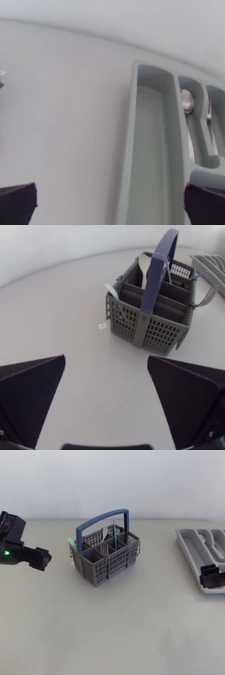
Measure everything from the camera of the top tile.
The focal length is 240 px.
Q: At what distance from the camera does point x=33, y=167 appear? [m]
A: 0.307 metres.
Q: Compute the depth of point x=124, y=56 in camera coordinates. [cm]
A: 60.6 centimetres.
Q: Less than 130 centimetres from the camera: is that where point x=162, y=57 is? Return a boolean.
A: True
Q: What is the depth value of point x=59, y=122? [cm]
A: 38.2 centimetres.
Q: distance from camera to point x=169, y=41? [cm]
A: 65.7 centimetres.
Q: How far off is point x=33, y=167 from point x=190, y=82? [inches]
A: 13.9 inches.
